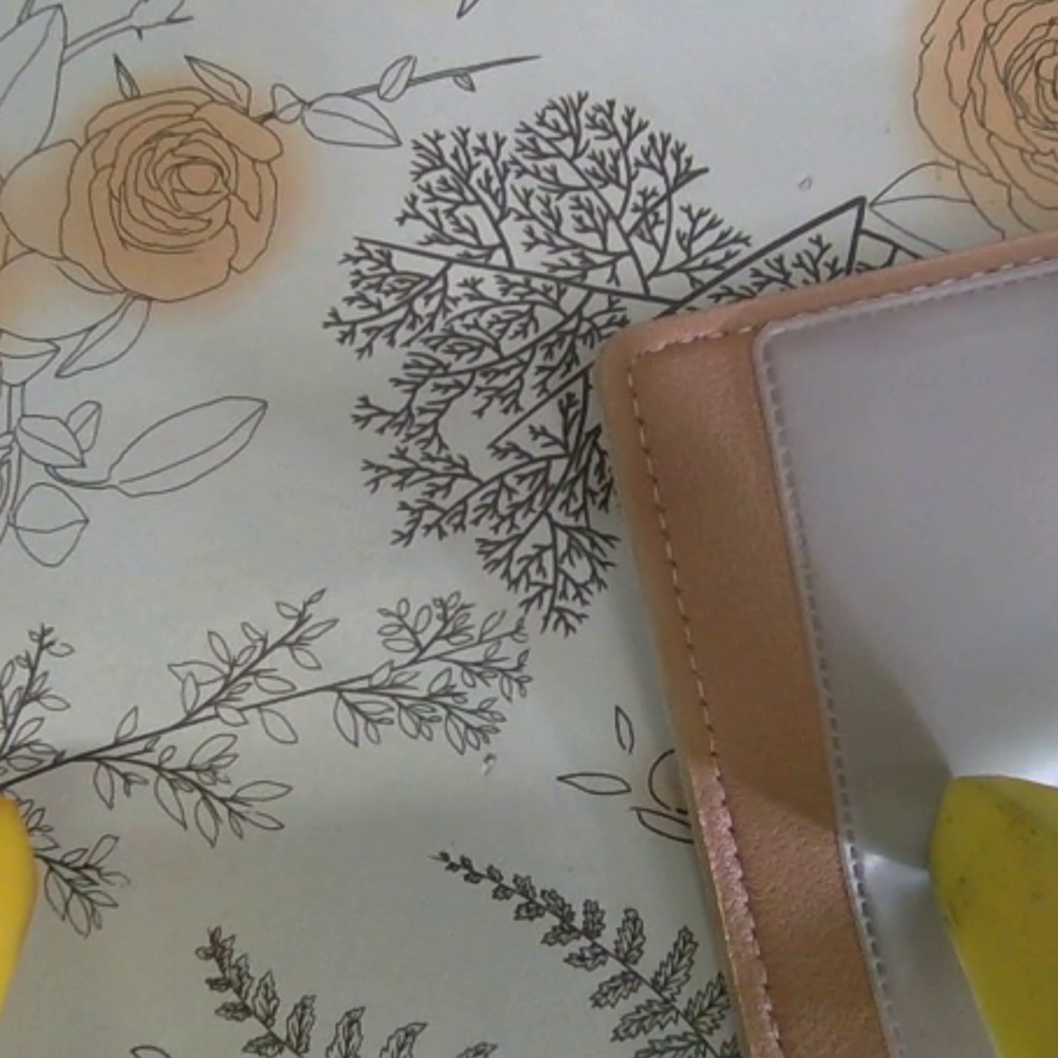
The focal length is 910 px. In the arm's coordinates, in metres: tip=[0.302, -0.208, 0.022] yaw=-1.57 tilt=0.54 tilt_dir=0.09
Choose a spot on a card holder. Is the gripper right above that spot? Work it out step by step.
Card holder: at (912, 488)
Where the gripper would land: (483, 815)
Offset right in the image ≈ 0.046 m
Offset up in the image ≈ 0.035 m
Image right, in the arm's axes = (cos(yaw), sin(yaw)) = (cos(-1.57), sin(-1.57)) = (0.001, -1.000)
Image up, in the arm's axes = (-sin(yaw), cos(yaw)) = (1.000, 0.001)
Move = offset right × image right + offset up × image up = 0.046 × (0.001, -1.000) + 0.035 × (1.000, 0.001) = (0.035, -0.046) m
Goal = tip + move = (0.302, -0.208) + (0.035, -0.046) = (0.337, -0.254) m
Distance to move = √(0.035² + (-0.046)²) = 0.058 m
Lined up (within 0.02 m)? 0.058 ≥ 0.02, so no
